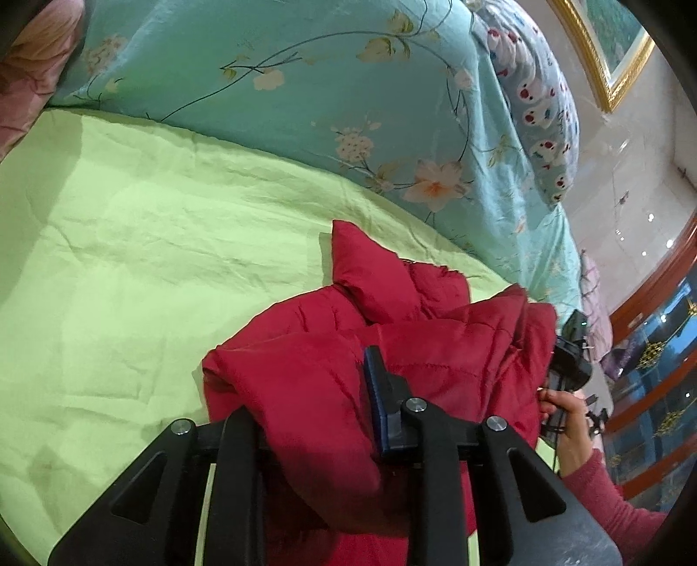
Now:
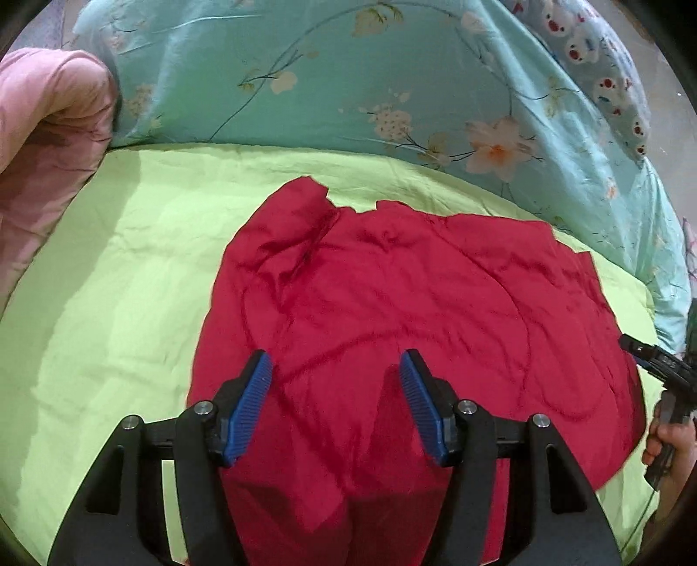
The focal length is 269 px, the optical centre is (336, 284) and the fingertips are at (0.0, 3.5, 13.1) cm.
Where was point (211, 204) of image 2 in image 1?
[166, 201]
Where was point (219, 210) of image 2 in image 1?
[176, 210]
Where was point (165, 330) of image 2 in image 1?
[126, 355]
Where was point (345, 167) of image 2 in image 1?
[301, 180]
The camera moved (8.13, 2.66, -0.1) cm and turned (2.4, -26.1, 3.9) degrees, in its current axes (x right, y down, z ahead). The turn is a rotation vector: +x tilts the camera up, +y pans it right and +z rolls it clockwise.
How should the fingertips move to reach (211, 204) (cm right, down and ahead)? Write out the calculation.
Match in image 1: (166, 201)
Lens distortion: too large to triangulate
Depth by eye ≈ 27.0 cm
Right of the camera ≈ -14.0 cm
Down from the camera ≈ -9.0 cm
From the fingertips = (right, down, depth) - fingertips = (-14.0, -9.0, 27.0) - (0.0, 3.5, 13.1) = (-14.0, -12.5, 13.9) cm
Between the fingers? no
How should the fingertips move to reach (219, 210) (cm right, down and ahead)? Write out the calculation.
Match in image 1: (176, 210)
Lens distortion: too large to triangulate
Depth by eye ≈ 26.9 cm
Right of the camera ≈ -12.8 cm
Down from the camera ≈ -8.3 cm
From the fingertips = (right, down, depth) - fingertips = (-12.8, -8.3, 26.9) - (0.0, 3.5, 13.1) = (-12.8, -11.8, 13.8) cm
Between the fingers? no
